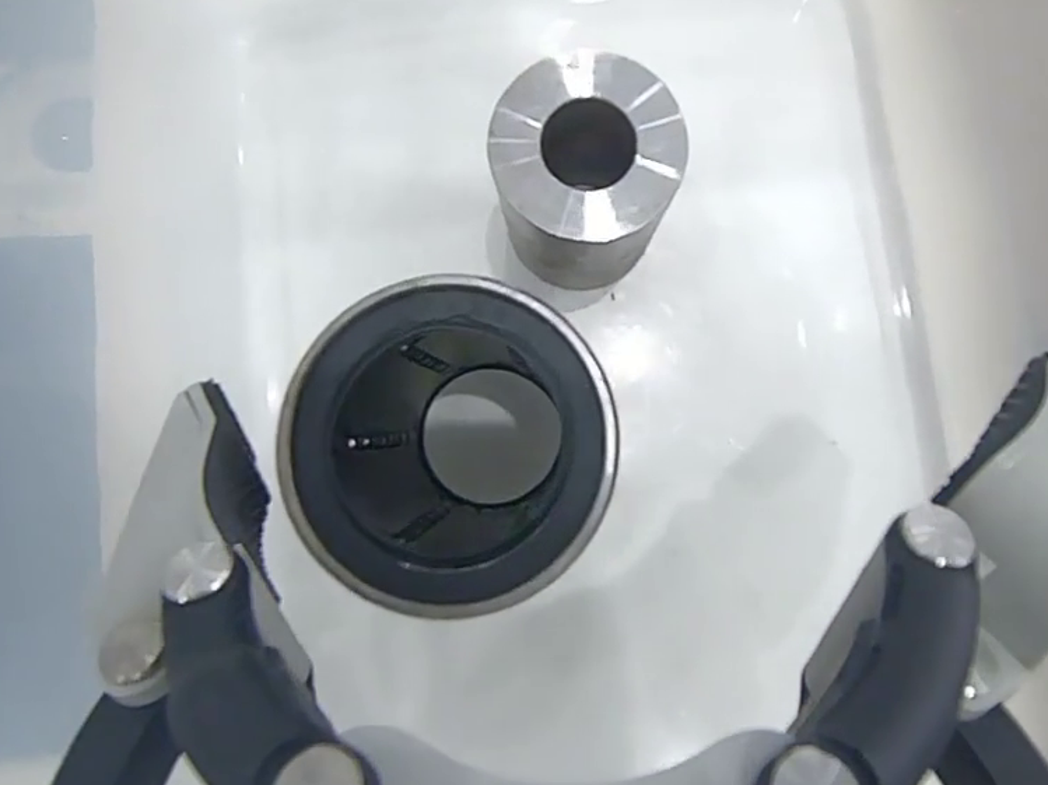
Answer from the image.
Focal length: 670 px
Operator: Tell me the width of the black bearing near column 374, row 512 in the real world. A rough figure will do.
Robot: 5 cm
